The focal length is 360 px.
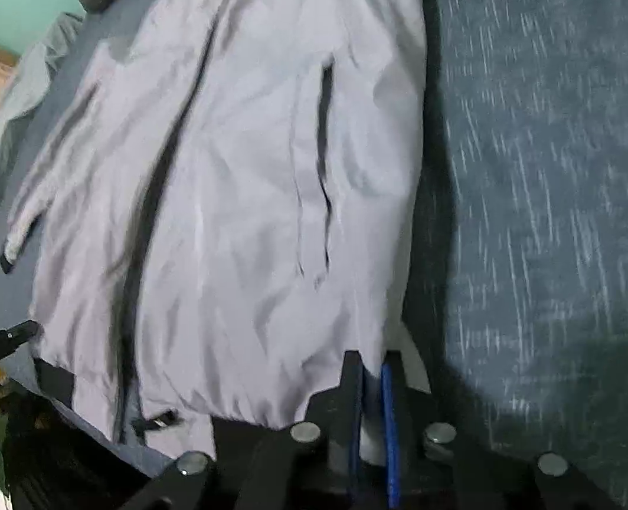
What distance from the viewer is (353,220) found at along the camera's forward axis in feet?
0.458

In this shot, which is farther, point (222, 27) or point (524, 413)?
point (222, 27)

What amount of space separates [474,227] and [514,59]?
0.333 feet

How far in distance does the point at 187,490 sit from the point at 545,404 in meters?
0.123

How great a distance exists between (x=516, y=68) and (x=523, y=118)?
0.113 feet

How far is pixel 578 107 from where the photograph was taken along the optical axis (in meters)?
0.128

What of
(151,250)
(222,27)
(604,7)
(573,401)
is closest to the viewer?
(573,401)

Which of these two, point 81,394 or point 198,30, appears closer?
point 81,394

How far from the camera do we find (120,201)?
28.9 centimetres

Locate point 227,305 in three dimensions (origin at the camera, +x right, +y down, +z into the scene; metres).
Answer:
(-0.046, 0.026, 0.185)

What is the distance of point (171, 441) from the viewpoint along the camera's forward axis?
19.7cm

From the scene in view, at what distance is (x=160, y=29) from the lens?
41.1 cm

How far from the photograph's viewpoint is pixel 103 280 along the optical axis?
0.264m

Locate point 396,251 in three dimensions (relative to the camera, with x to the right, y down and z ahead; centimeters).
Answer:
(3.0, -0.1, 13.0)

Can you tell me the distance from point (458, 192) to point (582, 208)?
5.6cm

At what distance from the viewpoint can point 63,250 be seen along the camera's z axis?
0.344m

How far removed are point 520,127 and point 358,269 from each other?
10.2cm

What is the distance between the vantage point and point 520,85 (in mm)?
146

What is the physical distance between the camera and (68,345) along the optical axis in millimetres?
274

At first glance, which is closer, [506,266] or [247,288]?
[506,266]

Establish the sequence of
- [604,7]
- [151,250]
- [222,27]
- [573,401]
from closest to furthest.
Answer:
[573,401] < [604,7] < [151,250] < [222,27]

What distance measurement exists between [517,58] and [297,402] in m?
0.206

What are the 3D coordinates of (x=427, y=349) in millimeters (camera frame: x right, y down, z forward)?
(45, 38, 137)
